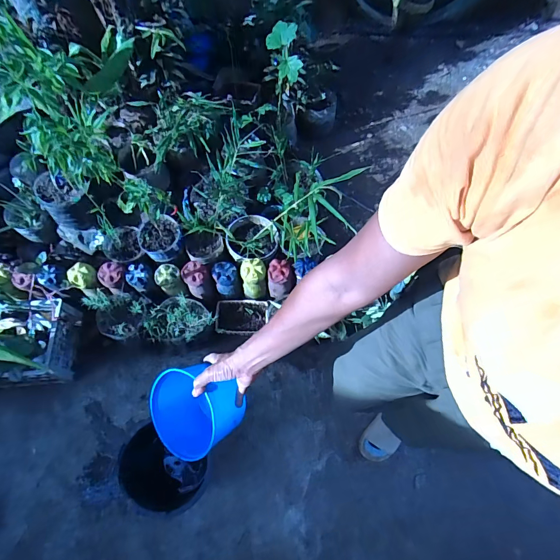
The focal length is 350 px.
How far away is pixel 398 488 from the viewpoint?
3.766ft

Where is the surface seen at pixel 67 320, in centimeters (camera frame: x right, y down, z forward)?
(-80.1, 15.2, 130.5)

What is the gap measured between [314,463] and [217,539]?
39.2 centimetres

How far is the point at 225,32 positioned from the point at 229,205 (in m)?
0.875

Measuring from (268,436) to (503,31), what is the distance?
8.596ft

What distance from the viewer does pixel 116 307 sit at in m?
1.242

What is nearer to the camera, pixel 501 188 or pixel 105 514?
pixel 501 188

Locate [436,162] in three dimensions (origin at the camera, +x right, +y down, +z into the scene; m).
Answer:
(0.113, -0.085, 0.250)

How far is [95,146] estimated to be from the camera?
891mm

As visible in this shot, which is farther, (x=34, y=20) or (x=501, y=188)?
(x=34, y=20)

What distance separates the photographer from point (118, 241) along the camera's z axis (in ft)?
4.521

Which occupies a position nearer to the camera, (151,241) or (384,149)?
(151,241)

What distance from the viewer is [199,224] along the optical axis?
1.328 meters

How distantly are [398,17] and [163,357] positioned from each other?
7.498 feet

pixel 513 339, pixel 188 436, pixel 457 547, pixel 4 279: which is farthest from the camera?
pixel 4 279

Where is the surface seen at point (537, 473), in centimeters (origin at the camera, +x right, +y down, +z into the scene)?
(20.7, 15.5, 27.8)

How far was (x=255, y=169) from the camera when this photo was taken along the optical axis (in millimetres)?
1282

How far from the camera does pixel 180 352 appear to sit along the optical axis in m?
1.353

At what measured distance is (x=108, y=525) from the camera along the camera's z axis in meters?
1.129

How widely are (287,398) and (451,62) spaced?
2117mm

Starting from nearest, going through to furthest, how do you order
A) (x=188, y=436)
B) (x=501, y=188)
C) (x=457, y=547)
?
(x=501, y=188) → (x=188, y=436) → (x=457, y=547)

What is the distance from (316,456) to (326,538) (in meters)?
0.226

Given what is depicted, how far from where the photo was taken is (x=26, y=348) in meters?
1.108
